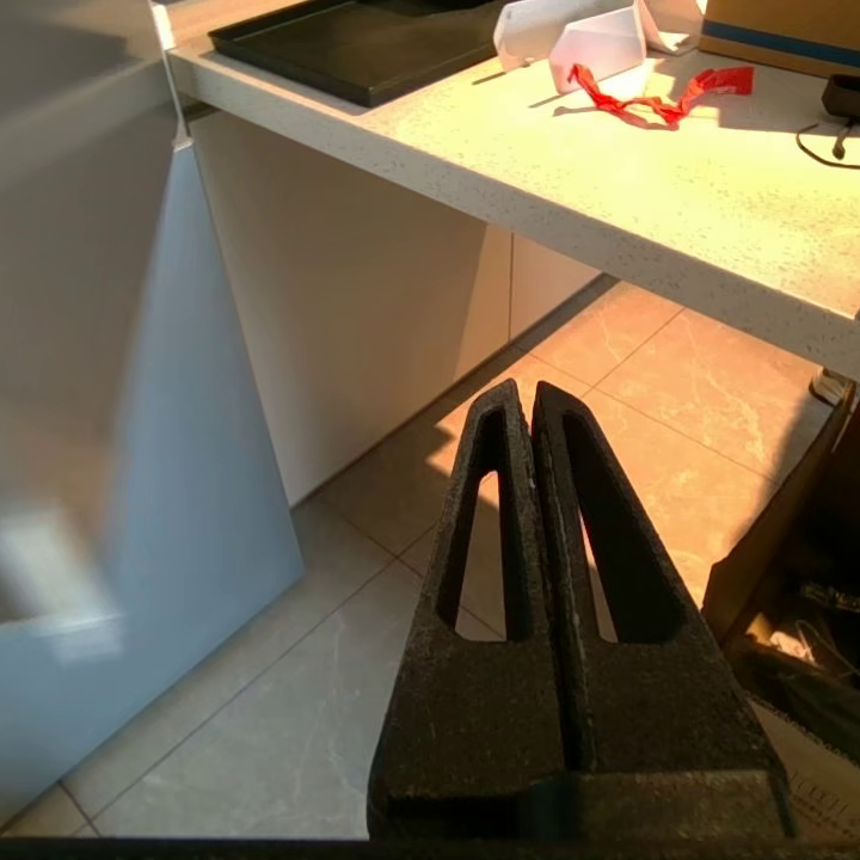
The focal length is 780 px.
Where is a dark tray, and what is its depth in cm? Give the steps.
Pixel: (367, 49)
Edge pixels: (222, 53), (495, 53)
Apparent span = 495 − 222 = 273 px
Real span ≈ 27.3 cm
Depth = focal length × real span / apparent span = 780 × 27.3 / 273 = 78.0 cm
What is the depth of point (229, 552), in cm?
112.7
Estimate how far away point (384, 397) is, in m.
1.368
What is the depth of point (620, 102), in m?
0.675
